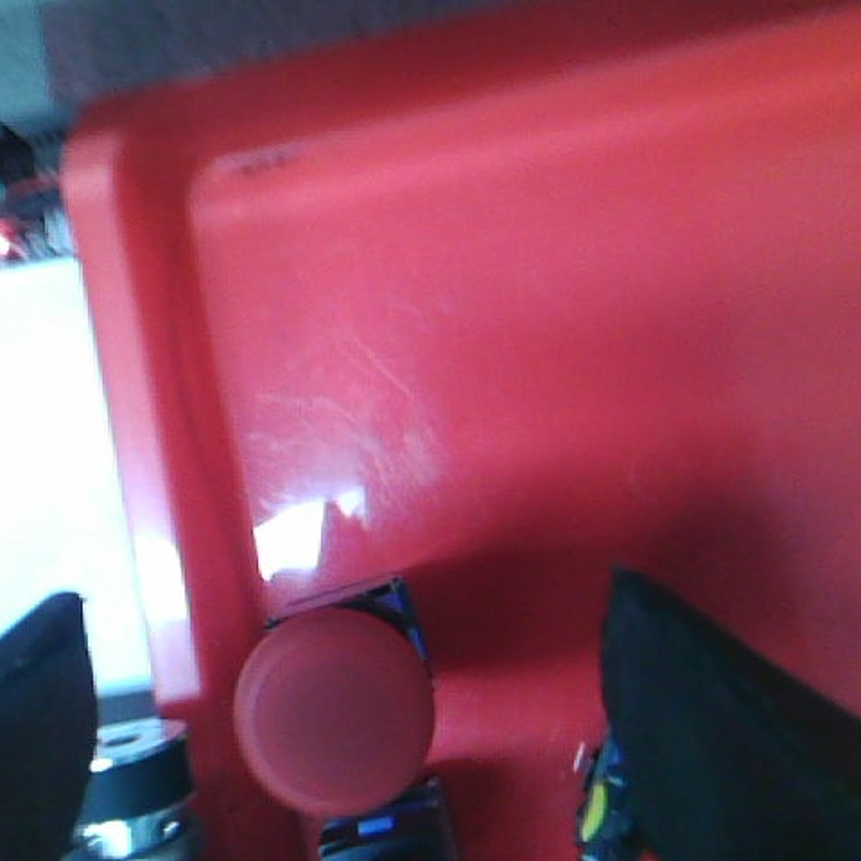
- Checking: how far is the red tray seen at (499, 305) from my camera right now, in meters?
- Somewhere near 0.245m.
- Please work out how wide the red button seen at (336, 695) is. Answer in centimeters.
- 3.8cm
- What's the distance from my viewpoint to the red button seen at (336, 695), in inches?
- The depth is 6.5in.
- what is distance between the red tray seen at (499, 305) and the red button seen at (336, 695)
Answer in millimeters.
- 123mm or so.
